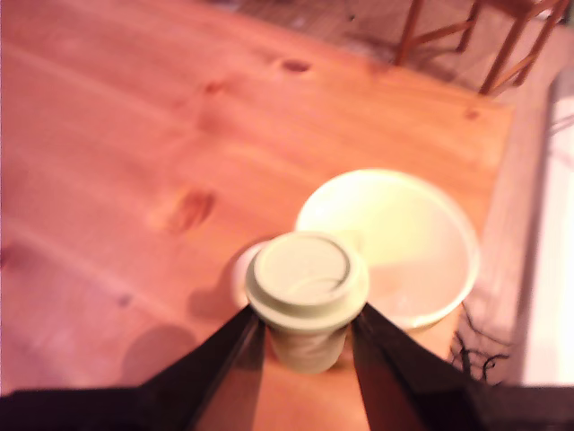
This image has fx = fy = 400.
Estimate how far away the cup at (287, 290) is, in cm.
11.2
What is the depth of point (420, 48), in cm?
180.9
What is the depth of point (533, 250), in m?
0.29
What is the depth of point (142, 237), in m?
0.28
